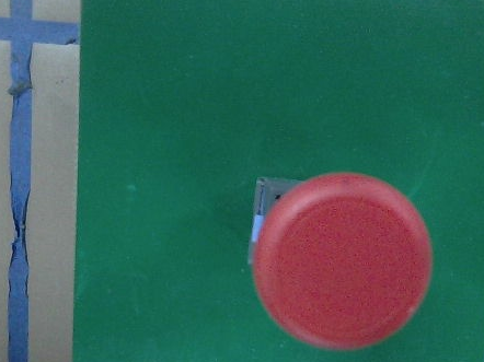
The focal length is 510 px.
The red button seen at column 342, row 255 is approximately 4.3 centimeters in width.
